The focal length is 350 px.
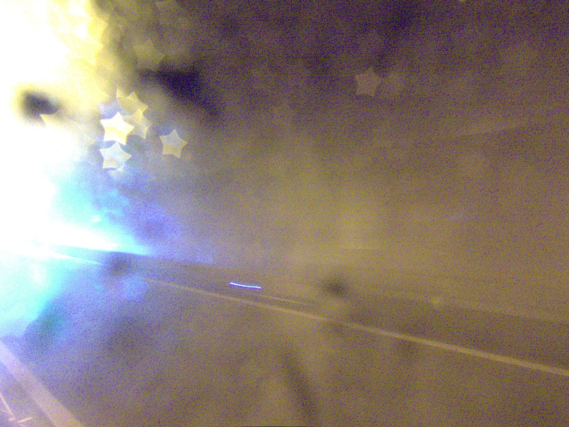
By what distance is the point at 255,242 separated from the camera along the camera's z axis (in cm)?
844

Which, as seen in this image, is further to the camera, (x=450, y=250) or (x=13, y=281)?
(x=13, y=281)

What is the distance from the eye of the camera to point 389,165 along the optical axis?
20.7ft

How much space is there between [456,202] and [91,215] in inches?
599

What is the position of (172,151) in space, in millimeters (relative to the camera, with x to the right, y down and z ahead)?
(-3393, -1812, 10669)

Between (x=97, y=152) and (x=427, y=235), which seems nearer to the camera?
(x=427, y=235)

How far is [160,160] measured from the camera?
11268 millimetres

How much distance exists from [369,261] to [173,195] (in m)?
6.89

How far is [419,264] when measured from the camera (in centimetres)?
586

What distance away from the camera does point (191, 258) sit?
32.8 ft

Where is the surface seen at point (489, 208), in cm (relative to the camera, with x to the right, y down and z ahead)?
(305, -8, 535)

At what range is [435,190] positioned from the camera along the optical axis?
5858mm

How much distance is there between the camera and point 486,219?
533 centimetres

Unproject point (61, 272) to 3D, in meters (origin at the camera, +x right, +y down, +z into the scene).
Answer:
(-6.06, 1.56, 9.51)

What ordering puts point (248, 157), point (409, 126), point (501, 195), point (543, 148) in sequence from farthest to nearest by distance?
point (248, 157) → point (409, 126) → point (501, 195) → point (543, 148)

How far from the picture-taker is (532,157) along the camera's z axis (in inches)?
196

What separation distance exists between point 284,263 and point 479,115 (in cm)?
454

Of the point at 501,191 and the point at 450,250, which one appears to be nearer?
the point at 501,191

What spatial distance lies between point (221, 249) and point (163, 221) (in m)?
3.15

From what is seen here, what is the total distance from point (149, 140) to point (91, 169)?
541 centimetres

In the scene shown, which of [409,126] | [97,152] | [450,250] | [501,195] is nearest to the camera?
[501,195]

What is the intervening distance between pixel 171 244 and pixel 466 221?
831cm

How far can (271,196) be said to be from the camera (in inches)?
324
